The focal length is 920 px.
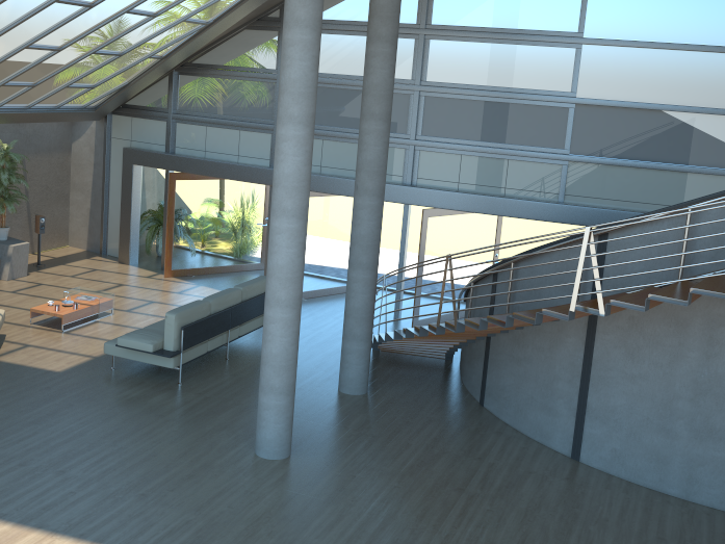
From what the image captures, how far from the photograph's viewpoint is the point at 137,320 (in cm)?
1416

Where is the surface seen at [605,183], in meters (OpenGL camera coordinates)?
(3.73, 1.36, -14.28)

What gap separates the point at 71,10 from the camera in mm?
12017

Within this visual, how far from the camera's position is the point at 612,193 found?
46.9 ft

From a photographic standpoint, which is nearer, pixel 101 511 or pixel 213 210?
pixel 101 511

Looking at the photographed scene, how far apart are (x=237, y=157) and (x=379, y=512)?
363 inches

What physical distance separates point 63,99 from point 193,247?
11.8 ft

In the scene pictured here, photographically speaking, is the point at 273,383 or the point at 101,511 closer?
the point at 101,511

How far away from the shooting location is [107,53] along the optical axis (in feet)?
47.0

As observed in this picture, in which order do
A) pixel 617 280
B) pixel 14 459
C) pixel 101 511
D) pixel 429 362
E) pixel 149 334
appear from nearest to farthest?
1. pixel 101 511
2. pixel 14 459
3. pixel 617 280
4. pixel 149 334
5. pixel 429 362

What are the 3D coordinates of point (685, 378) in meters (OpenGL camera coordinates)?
(3.23, -1.05, -9.42)

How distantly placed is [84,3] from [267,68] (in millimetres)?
4527

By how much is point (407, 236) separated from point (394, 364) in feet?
9.69

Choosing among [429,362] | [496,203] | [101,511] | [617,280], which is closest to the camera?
[101,511]

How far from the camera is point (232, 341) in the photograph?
13.5 m

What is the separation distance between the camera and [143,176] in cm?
1954

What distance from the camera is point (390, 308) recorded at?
16.3 metres

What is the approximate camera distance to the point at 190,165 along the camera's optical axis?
54.8 ft

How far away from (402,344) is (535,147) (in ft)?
13.8

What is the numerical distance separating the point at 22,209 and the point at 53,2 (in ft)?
23.4

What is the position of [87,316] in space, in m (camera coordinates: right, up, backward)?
(-4.14, -0.68, -13.81)

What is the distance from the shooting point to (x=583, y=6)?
13870 mm

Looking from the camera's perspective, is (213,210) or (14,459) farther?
(213,210)
